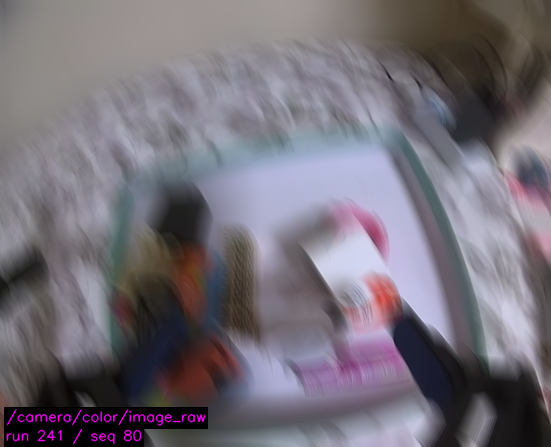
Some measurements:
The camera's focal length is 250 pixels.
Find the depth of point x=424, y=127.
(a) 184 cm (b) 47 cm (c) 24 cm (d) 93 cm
c

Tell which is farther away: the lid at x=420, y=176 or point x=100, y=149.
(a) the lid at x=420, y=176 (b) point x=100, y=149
b

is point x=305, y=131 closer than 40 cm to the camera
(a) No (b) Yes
b

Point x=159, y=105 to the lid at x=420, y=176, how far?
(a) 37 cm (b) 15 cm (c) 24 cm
a

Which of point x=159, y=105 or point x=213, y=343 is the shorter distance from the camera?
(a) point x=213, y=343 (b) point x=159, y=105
a

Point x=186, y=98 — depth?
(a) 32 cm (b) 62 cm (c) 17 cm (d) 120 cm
a

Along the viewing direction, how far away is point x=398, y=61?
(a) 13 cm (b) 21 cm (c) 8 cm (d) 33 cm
d

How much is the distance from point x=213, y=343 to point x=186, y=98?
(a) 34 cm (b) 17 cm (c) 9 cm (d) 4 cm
a

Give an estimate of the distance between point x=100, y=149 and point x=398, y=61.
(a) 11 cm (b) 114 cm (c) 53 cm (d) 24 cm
c

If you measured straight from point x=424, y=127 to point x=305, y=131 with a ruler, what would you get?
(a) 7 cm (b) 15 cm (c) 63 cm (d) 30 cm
b

